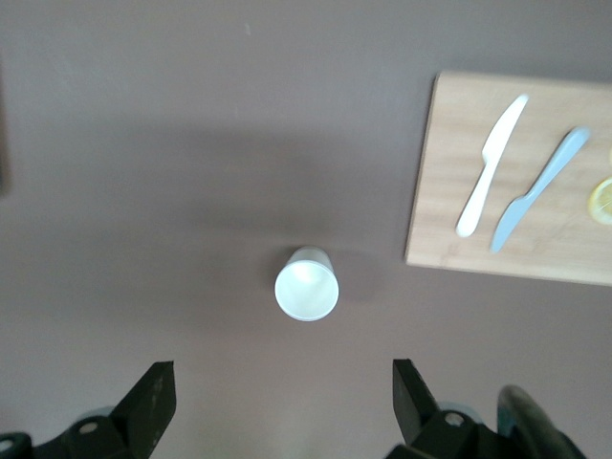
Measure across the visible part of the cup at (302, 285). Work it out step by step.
Real size ≈ 7.7 cm
Edges: (276, 295), (334, 275)
Apparent size = √((334 − 276)² + (295 − 275)²) = 61 px
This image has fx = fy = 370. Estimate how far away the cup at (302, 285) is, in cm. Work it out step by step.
Depth = focal length × real size ÷ apparent size = 370 × 7.7 ÷ 61 = 46.7 cm
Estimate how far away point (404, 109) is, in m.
0.45
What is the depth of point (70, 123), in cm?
48.0
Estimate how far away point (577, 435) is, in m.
0.57
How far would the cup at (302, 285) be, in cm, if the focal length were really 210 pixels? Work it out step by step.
Depth = focal length × real size ÷ apparent size = 210 × 7.7 ÷ 61 = 26.5 cm
